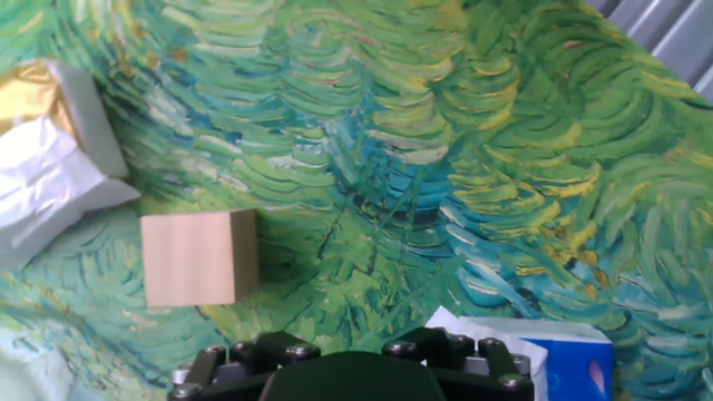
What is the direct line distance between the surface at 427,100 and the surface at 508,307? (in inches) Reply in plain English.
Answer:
distance from the surface at 427,100 to the surface at 508,307 is roughly 6.3 in
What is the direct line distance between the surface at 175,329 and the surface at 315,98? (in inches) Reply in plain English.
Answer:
distance from the surface at 175,329 to the surface at 315,98 is roughly 8.0 in
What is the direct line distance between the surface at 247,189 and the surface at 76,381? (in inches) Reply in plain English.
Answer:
distance from the surface at 247,189 to the surface at 76,381 is roughly 7.8 in
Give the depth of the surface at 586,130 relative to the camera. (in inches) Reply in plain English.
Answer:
The camera's distance to the surface at 586,130 comes out to 14.0 in.
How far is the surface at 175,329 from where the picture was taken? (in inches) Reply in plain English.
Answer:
The surface at 175,329 sits 14.9 in from the camera.
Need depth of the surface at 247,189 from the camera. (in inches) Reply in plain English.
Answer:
The surface at 247,189 appears at a camera distance of 14.7 in.
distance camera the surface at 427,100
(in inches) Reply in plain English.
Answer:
In camera coordinates, the surface at 427,100 has a depth of 14.3 in.
